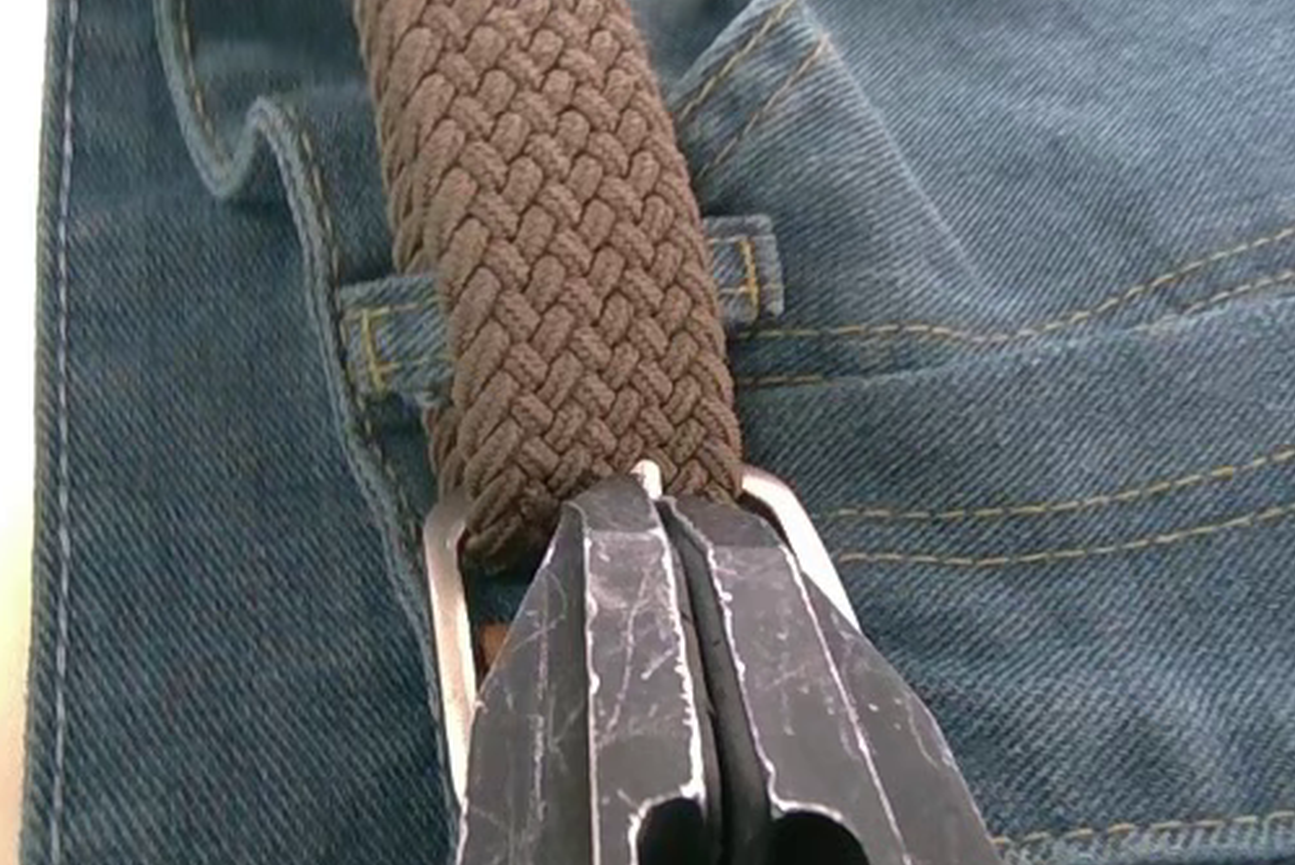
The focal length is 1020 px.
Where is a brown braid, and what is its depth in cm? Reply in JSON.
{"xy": [528, 170], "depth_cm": 10.1}
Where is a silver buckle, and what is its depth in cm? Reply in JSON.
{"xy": [442, 590], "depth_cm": 9.6}
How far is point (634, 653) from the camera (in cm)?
6.6
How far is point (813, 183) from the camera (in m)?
0.128
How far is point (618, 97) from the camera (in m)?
0.105
